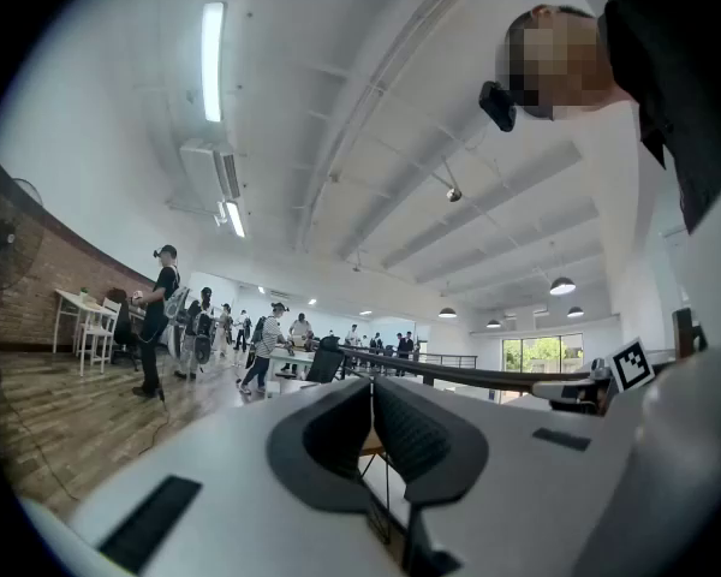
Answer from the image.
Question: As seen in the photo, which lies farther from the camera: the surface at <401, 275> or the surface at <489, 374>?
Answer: The surface at <401, 275>.

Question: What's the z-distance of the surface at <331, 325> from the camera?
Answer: ~5.33 metres.

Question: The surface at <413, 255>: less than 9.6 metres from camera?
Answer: Yep.

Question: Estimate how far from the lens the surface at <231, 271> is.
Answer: ~3.96 metres.

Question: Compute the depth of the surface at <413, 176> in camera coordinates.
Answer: ~2.54 metres.

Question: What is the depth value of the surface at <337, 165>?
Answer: ~2.32 metres.

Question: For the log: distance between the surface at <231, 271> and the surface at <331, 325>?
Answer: ~3.09 metres.

